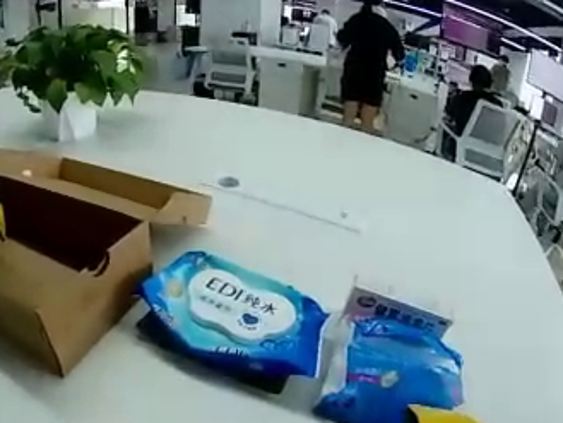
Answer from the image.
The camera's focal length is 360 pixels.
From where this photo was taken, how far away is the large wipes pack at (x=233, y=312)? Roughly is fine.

32cm

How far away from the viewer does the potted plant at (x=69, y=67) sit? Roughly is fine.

64cm

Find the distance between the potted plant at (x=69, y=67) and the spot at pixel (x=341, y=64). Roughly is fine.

269cm

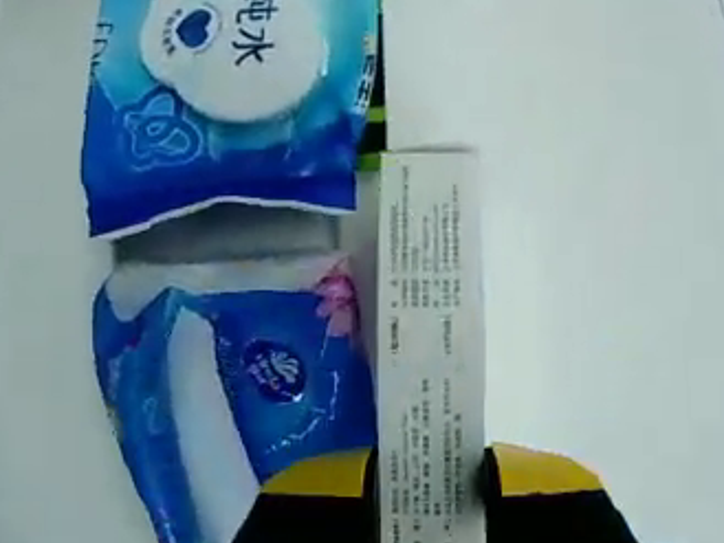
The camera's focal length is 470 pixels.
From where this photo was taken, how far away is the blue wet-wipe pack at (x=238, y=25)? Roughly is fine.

15cm

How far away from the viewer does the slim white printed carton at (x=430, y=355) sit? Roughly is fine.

11cm

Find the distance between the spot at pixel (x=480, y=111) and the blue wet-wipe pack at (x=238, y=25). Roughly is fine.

11cm

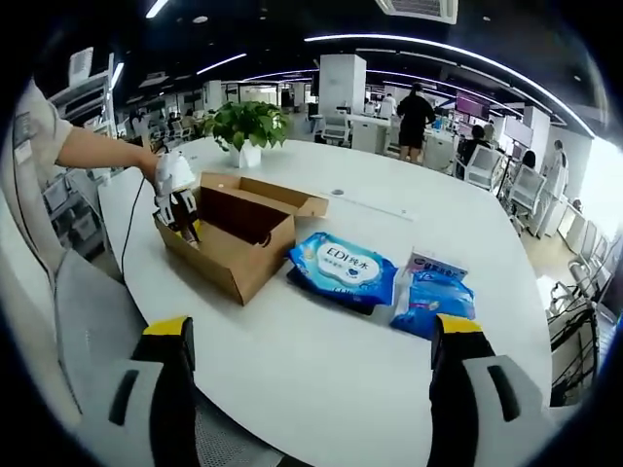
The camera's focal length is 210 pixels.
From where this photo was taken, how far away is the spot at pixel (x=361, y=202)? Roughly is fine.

58cm

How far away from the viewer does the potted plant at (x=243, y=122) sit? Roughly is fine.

67cm

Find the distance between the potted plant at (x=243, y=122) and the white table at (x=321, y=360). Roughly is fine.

78cm

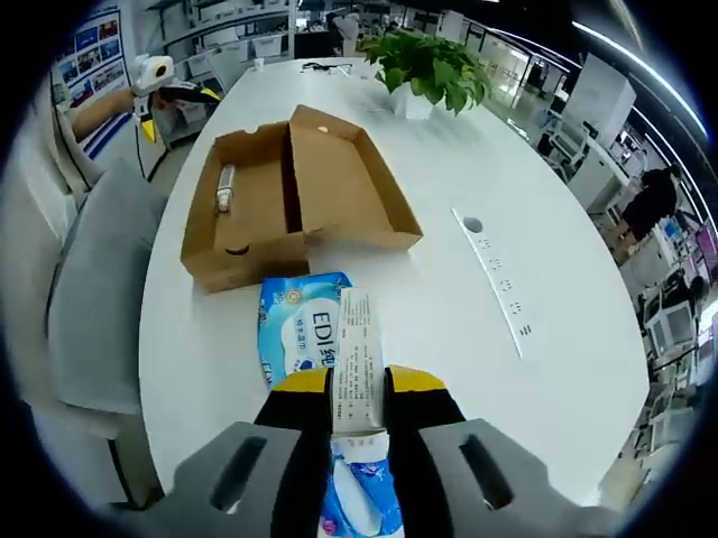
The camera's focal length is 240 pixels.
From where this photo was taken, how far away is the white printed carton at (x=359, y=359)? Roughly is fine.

12cm

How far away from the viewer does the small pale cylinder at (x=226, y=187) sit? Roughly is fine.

35cm

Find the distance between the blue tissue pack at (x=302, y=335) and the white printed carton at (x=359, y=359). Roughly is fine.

13cm

